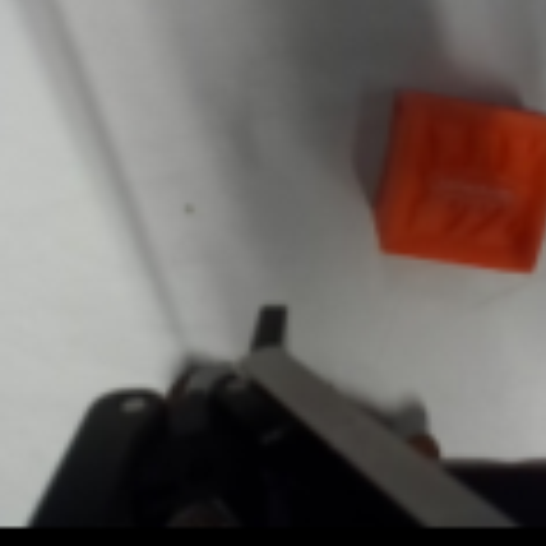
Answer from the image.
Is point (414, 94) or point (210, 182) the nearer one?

point (414, 94)

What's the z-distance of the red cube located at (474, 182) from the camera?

18.5 cm

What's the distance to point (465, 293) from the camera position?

24.9 cm

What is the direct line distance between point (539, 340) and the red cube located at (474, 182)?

10.7 cm

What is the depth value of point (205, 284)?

26.2 cm

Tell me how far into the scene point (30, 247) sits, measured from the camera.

26.6 cm

